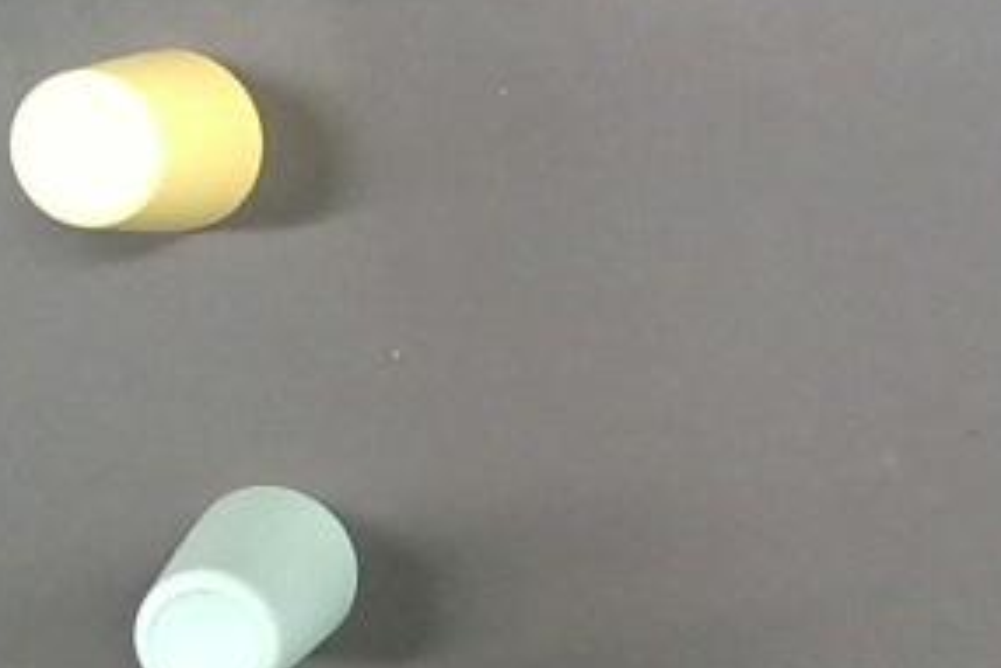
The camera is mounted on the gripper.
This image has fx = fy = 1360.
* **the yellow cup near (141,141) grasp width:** 6 cm.
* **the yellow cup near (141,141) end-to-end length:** 10 cm.
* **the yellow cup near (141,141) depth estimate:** 48 cm.
